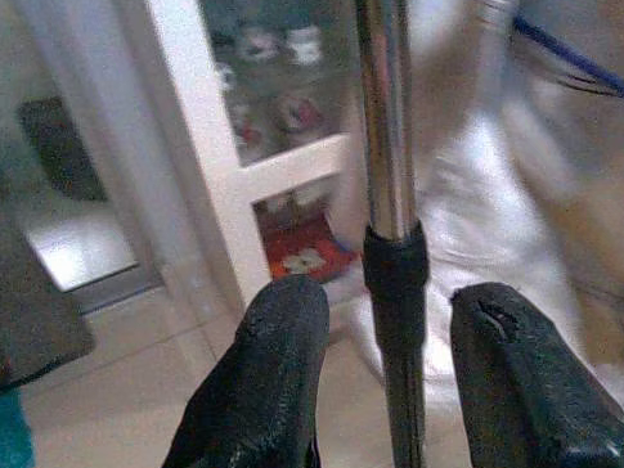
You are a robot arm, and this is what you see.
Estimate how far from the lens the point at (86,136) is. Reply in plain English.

Estimated at 43.2 inches.

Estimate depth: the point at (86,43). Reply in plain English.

Looks like 38.5 inches.

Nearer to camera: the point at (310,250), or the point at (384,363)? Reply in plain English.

The closer one is the point at (384,363).

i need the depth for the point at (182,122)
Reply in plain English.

The camera is 31.5 inches from the point at (182,122).

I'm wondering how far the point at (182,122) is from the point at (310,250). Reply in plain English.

Approximately 17.5 inches.

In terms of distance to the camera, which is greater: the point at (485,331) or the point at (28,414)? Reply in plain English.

The point at (28,414), by depth.

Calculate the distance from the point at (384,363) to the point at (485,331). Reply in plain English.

Somewhere around 8.2 inches.

